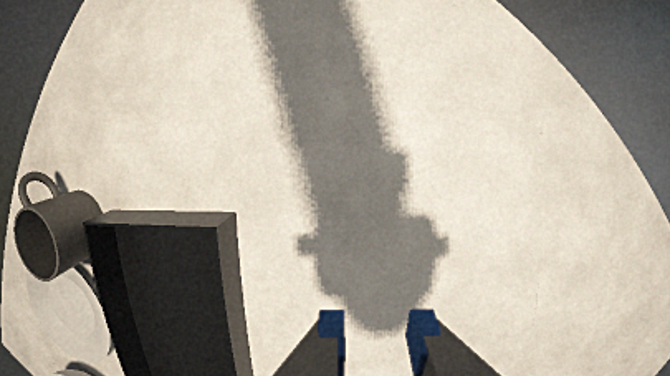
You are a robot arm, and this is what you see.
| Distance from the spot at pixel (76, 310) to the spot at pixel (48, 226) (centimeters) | 18 cm |
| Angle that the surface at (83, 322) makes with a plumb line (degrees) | 90 deg |
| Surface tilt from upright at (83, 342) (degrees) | 68 deg |
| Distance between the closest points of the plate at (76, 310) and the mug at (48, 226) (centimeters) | 1 cm |
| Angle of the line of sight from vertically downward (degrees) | 10 deg |
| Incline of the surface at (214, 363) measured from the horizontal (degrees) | 0 deg |
